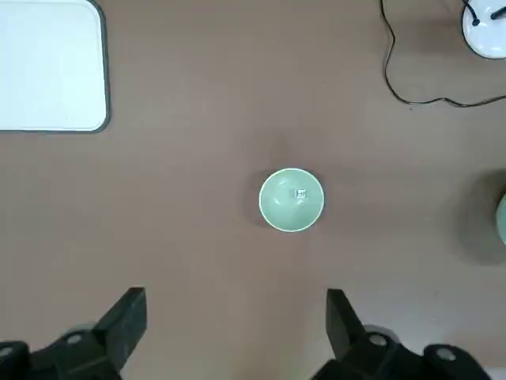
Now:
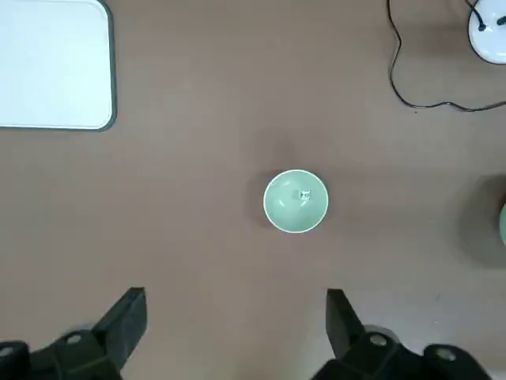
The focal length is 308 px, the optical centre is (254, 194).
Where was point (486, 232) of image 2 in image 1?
[484, 228]
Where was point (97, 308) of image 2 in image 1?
[95, 310]
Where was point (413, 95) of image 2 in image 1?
[408, 91]
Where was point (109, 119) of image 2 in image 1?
[103, 120]
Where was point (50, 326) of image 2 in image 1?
[47, 329]
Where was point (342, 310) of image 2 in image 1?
on the gripper
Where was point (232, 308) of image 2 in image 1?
[230, 308]
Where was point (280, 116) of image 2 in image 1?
[274, 115]
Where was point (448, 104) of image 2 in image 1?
[443, 100]
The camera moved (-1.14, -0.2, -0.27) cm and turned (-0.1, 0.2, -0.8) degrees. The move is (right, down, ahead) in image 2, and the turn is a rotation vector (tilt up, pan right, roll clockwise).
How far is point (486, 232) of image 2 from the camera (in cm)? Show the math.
In image 1: (484, 228)
Lens distortion: small
With the camera's turn undone = (484, 228) rotated by (0.1, -0.2, 0.8) degrees = (482, 231)
Shift in x = 482 - 486 = -4 px, too small to triangulate
Depth ≈ 62.9 cm
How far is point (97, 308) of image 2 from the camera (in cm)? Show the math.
In image 1: (95, 310)
Lens distortion: small
With the camera's turn undone = (95, 310) rotated by (0.1, -0.2, 0.8) degrees = (92, 307)
Shift in x = 92 - 97 = -5 px, too small to triangulate
Depth ≈ 67.4 cm
